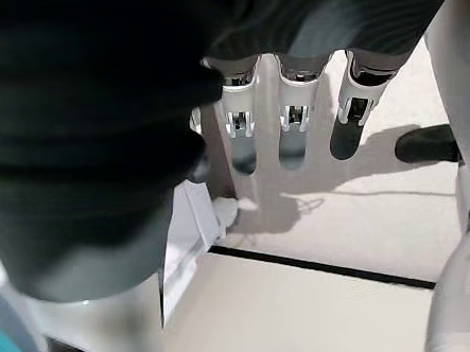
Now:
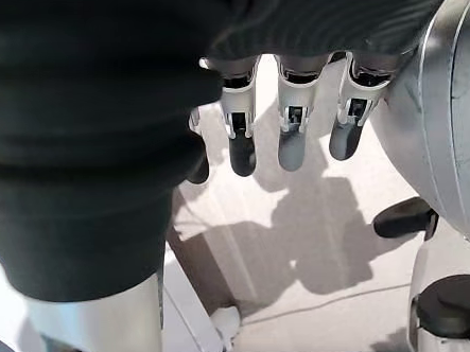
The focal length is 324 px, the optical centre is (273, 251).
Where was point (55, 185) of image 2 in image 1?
on the gripper
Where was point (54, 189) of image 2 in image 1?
on the gripper
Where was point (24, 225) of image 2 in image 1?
on the gripper
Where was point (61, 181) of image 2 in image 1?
on the gripper
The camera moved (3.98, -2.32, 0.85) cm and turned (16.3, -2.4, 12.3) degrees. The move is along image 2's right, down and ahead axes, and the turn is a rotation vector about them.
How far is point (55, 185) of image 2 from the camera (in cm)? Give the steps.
Same point in image 1: it moves with the camera, so can't triangulate
Estimated depth ≈ 4.8 cm
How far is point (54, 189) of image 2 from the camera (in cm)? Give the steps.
Same point in image 1: it moves with the camera, so can't triangulate
Estimated depth ≈ 4.8 cm
